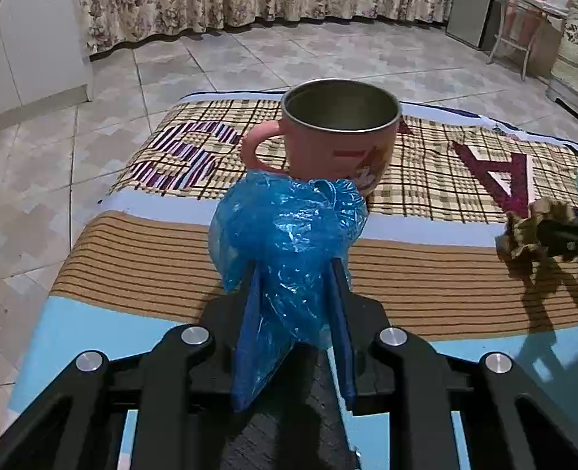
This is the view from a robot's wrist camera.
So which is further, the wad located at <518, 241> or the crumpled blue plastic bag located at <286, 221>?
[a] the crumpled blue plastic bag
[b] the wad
b
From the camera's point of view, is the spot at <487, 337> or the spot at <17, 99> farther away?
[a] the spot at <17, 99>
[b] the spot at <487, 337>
a
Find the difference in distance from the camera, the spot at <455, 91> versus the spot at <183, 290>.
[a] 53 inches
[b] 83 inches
a
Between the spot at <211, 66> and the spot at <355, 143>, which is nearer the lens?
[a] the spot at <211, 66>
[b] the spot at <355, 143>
b
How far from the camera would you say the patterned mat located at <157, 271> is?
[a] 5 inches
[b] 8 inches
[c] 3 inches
b
